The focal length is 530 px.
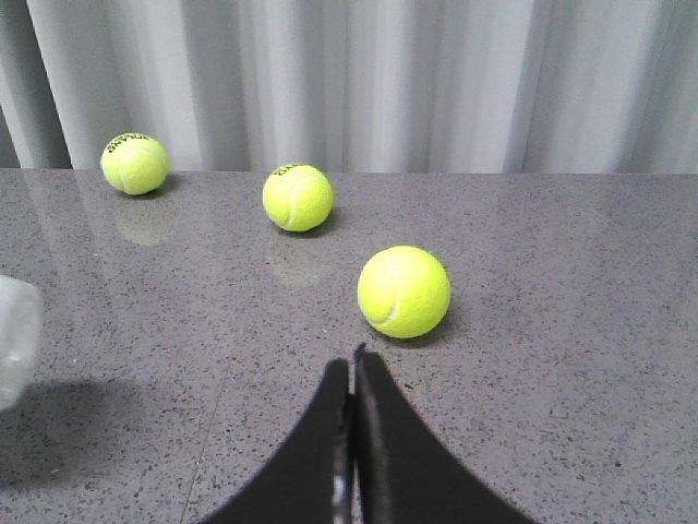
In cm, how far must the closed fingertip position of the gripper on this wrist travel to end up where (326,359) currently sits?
26.3

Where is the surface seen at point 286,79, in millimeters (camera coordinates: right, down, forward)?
(-79, -201, 630)

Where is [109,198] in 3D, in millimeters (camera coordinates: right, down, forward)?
(-280, -60, 619)

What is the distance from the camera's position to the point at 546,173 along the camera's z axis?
2.320ft

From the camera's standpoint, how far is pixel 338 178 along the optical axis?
0.674 metres

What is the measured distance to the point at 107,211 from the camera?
58.9 centimetres

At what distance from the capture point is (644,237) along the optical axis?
53.5 centimetres

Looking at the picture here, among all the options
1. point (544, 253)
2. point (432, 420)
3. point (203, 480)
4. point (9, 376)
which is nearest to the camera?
point (9, 376)

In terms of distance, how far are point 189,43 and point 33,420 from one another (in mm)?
434

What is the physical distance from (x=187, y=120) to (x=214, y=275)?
10.34 inches

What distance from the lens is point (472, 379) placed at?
14.18 inches

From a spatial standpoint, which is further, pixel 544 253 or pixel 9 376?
pixel 544 253

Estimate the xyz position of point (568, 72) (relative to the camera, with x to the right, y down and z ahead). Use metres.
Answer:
(0.259, -0.213, 0.645)

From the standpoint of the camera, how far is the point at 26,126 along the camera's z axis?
650 mm

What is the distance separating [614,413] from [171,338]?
0.305 m

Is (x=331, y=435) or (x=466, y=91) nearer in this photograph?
(x=331, y=435)

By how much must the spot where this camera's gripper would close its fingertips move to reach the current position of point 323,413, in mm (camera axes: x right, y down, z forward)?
(-6, -5, -28)

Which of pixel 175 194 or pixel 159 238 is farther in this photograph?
pixel 175 194

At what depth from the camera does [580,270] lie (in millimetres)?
481

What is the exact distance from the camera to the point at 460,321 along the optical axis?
1.362 ft

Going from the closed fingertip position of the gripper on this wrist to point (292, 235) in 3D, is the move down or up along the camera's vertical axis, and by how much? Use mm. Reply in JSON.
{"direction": "up", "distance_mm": 47}

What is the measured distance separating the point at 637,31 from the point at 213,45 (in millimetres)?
482

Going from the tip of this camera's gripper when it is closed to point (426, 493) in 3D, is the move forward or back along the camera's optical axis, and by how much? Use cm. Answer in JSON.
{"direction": "back", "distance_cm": 5.0}

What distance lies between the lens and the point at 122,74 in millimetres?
645

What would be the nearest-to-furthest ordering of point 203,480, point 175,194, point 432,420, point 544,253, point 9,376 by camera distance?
point 9,376
point 203,480
point 432,420
point 544,253
point 175,194

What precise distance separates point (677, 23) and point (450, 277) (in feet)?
1.398

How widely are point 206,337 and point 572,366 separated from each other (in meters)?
0.262
